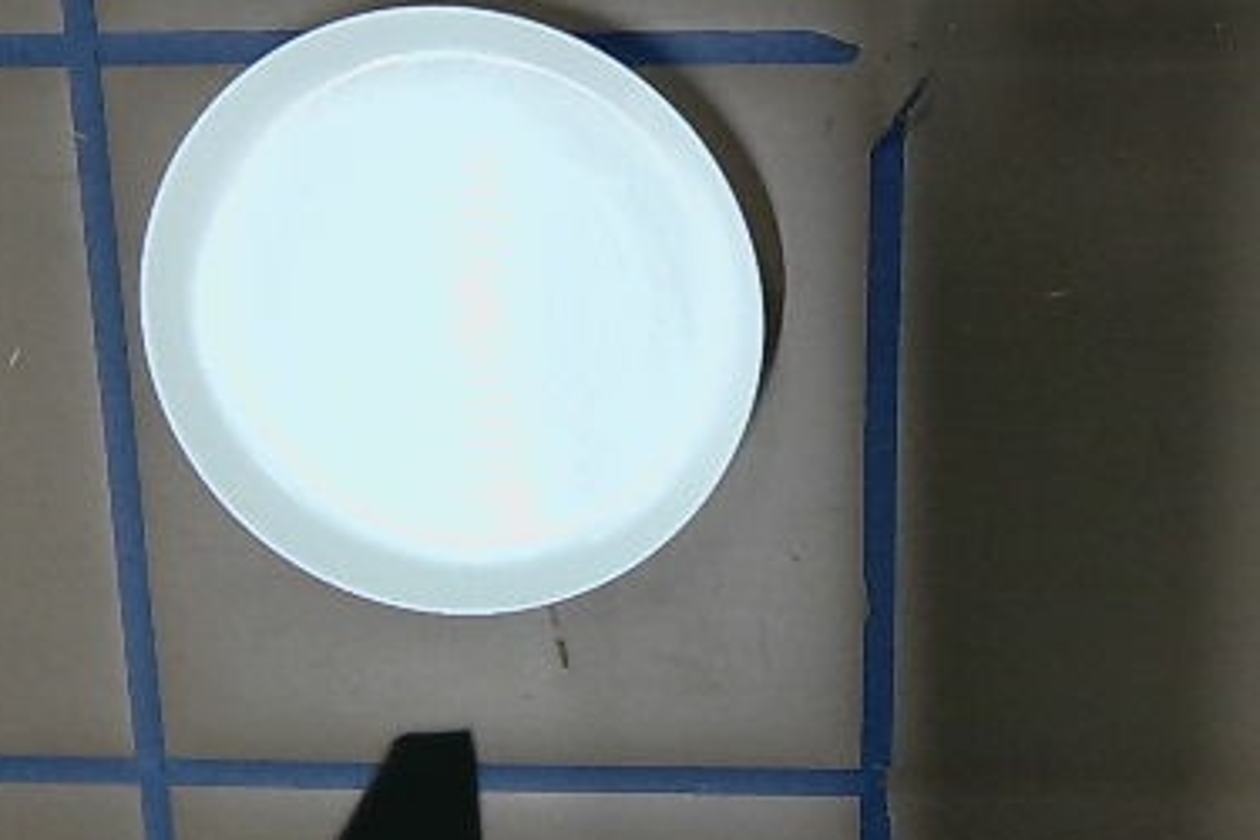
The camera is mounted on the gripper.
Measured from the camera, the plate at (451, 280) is 46 cm away.
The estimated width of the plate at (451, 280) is 18 cm.
